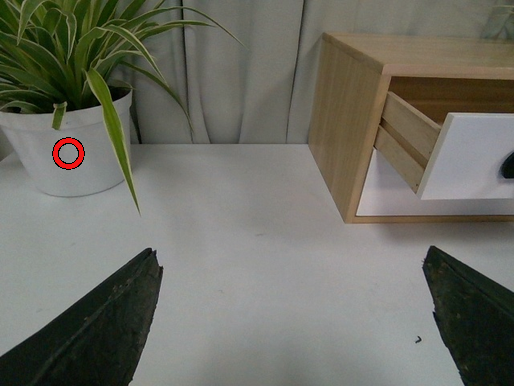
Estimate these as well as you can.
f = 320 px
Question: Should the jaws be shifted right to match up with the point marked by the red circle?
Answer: No

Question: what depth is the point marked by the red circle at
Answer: 41.6 centimeters

